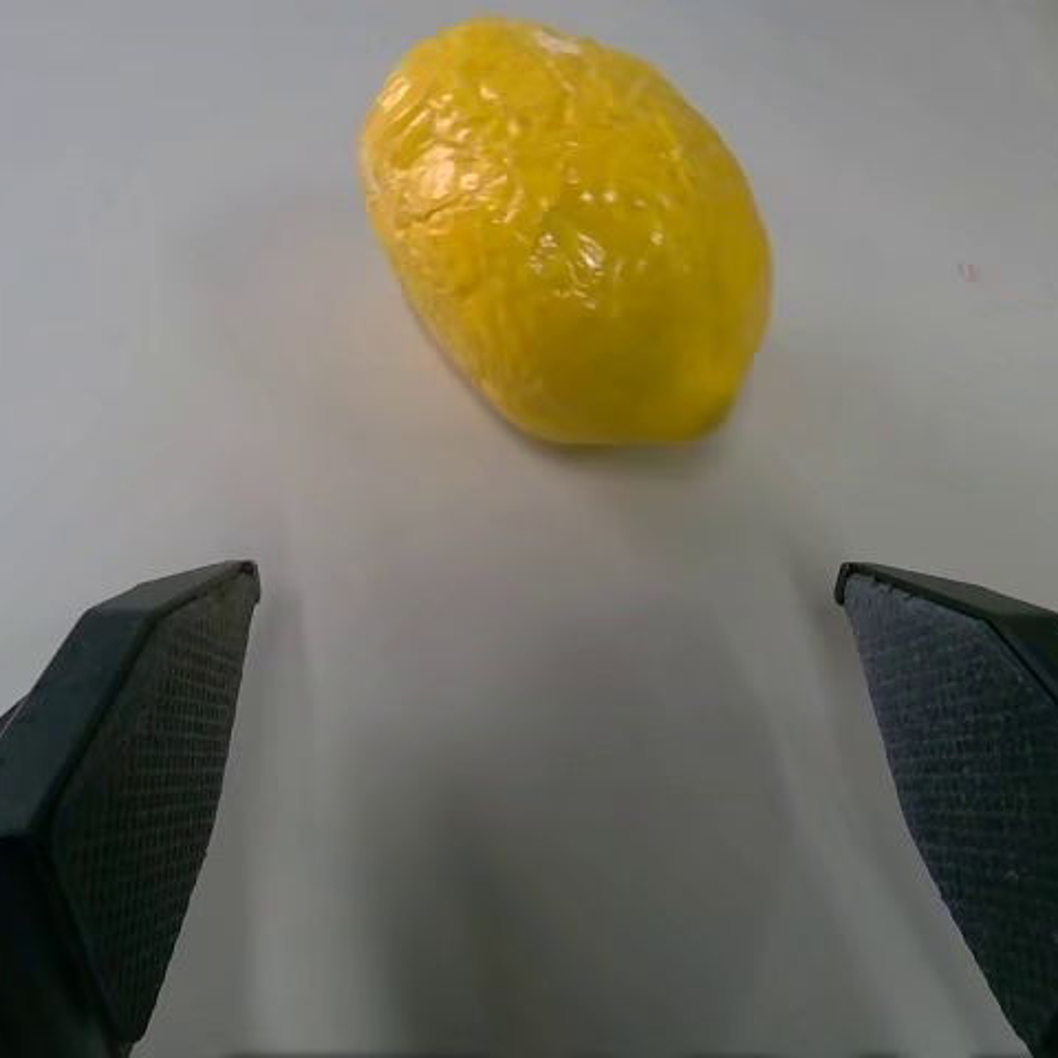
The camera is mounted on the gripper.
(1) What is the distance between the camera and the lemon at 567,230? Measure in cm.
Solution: About 10.6 cm.
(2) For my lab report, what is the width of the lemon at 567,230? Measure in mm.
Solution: About 47 mm.
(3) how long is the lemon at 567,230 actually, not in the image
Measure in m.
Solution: About 0.066 m.
